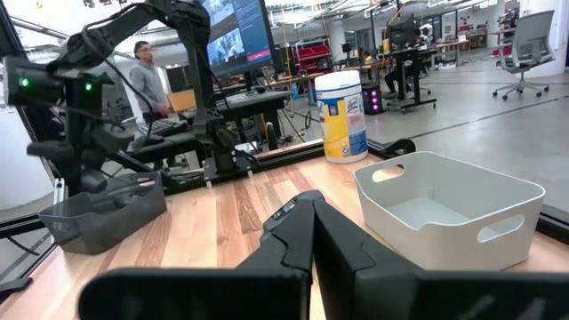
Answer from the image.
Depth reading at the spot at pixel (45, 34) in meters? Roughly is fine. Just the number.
3.55
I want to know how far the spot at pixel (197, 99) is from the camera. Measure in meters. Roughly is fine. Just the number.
0.70
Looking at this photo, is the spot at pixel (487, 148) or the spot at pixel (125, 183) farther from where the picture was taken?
spot at pixel (487, 148)
